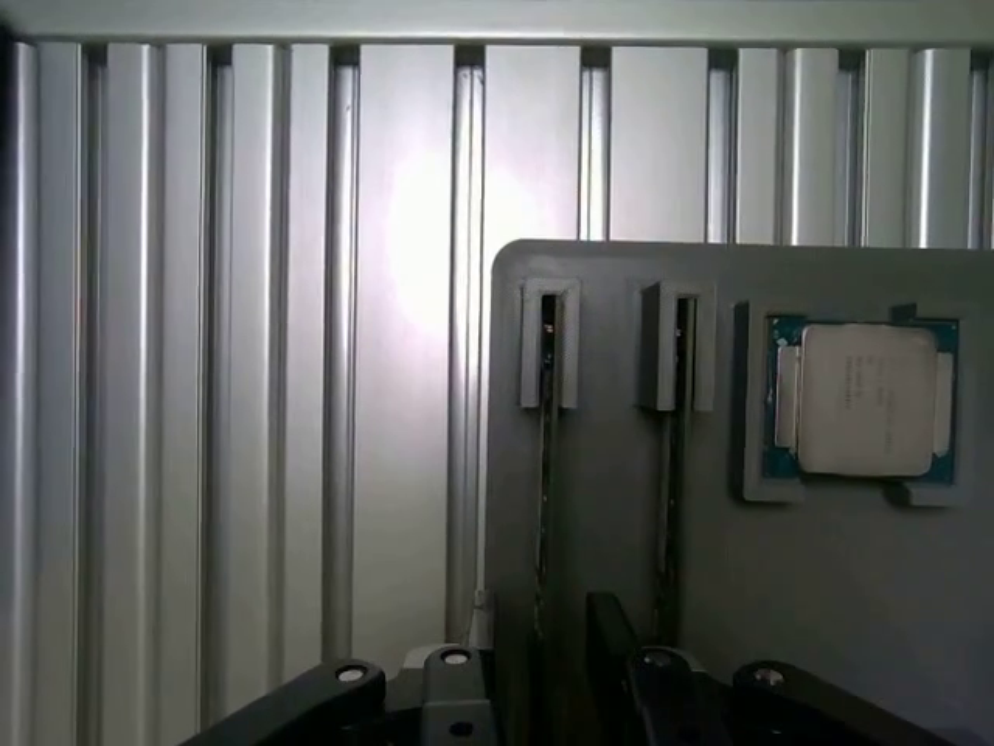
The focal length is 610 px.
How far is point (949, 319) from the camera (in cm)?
17.2
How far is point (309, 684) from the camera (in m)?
0.10
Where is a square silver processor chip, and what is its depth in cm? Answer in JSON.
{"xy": [867, 373], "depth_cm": 16.9}
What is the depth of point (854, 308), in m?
0.18
